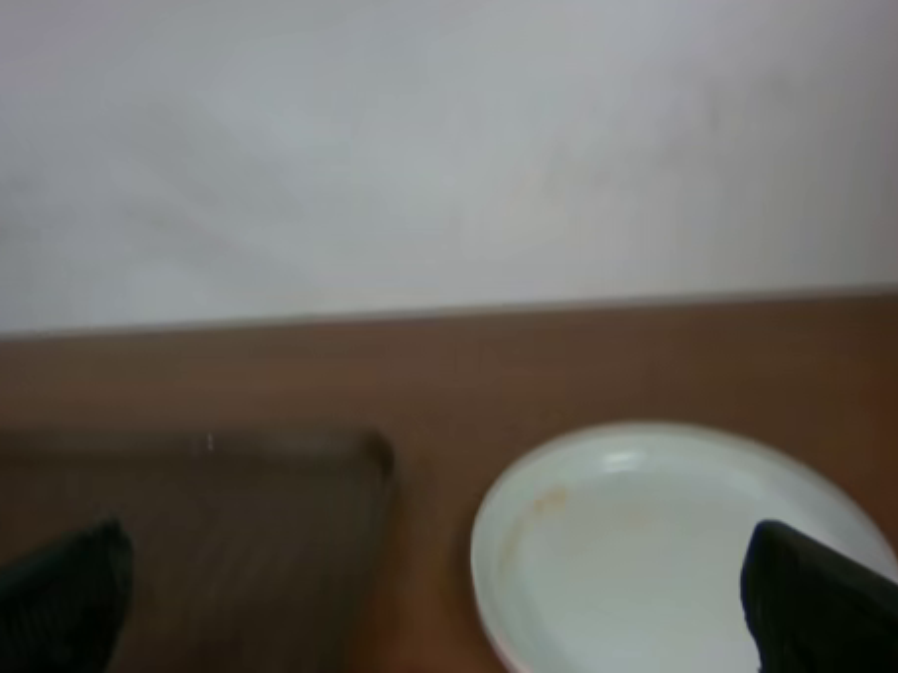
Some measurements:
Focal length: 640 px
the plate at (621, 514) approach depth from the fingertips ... 20.1 cm
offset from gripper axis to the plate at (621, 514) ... right: 10.1 cm, down: 17.2 cm
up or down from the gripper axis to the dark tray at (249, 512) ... down
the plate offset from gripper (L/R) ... right: 10.1 cm
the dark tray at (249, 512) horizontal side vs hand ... left
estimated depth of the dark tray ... 40.4 cm
